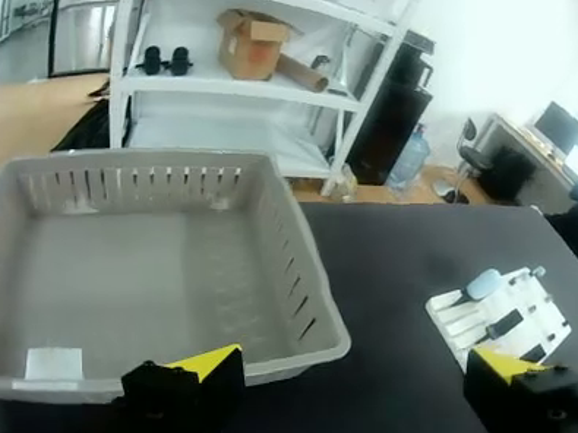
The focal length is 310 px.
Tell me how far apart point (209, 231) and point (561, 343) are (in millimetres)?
557

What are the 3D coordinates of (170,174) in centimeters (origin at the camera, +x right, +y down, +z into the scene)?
(-13.6, -4.8, 32.9)

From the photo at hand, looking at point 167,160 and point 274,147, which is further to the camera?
point 274,147

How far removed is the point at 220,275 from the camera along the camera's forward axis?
31.0 cm

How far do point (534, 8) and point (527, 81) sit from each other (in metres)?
0.703

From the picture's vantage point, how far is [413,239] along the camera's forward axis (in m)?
0.425

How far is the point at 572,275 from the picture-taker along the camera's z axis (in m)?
0.493

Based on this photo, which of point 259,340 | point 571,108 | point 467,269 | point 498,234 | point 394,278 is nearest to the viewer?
point 259,340

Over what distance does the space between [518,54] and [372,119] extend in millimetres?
1486

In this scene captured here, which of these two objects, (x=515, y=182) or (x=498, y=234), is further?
(x=515, y=182)

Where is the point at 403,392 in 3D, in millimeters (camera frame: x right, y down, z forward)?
(101, 167, 241)

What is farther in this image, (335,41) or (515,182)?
(515,182)

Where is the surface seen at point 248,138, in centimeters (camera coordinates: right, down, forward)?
(-24.1, -43.8, 169.5)

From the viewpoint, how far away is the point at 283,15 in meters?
1.399

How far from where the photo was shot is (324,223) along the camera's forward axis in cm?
40.1

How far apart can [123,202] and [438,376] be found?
396 mm

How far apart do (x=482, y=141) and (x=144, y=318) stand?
2793 millimetres

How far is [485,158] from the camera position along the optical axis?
1.911m

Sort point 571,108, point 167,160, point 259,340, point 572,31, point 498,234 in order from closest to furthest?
point 259,340 → point 167,160 → point 498,234 → point 572,31 → point 571,108

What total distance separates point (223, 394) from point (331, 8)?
127.1 centimetres

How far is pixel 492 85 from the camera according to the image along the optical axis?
74.01 inches

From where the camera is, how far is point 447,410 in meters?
0.229

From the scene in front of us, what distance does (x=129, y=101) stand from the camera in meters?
1.548
